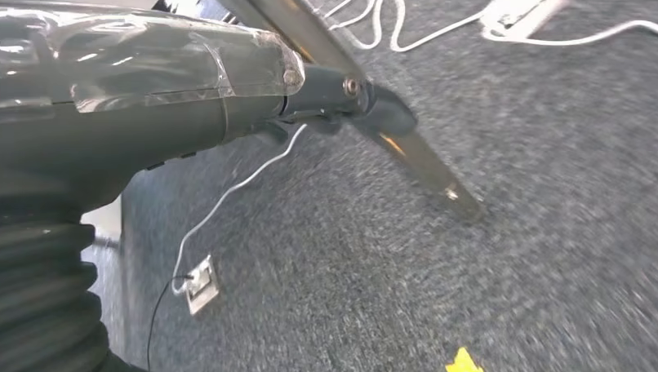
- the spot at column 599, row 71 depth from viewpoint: 225 millimetres
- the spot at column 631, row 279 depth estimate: 185 millimetres
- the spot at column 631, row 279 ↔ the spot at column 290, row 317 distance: 240 millimetres
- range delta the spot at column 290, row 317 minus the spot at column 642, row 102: 97 millimetres
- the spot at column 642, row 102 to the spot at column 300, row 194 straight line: 261 millimetres
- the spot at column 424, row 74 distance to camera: 301 millimetres
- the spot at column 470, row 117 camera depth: 266 millimetres
